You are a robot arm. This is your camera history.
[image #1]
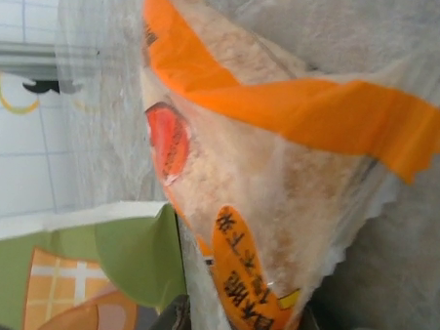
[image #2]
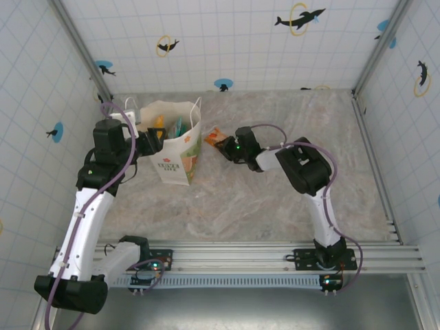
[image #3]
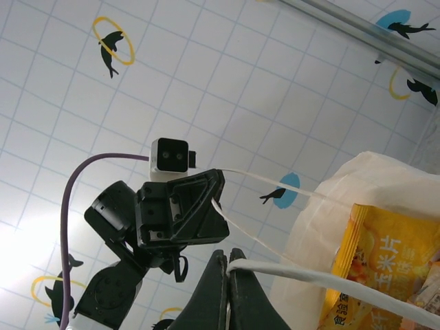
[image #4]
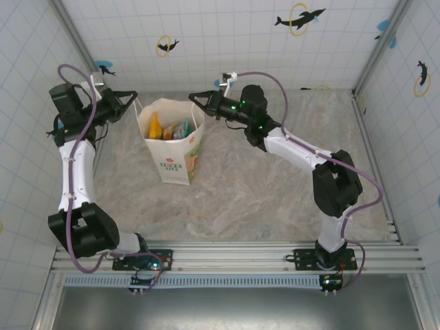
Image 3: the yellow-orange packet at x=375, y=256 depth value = 23.3 cm
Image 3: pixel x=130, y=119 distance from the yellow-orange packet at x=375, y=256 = 51.0 cm
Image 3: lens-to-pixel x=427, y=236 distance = 23.7 cm
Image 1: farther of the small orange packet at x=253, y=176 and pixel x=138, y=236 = Pixel x=138, y=236
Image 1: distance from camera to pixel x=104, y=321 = 14.0 cm
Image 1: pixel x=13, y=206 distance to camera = 57.5 cm
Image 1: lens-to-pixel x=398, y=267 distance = 6.9 cm
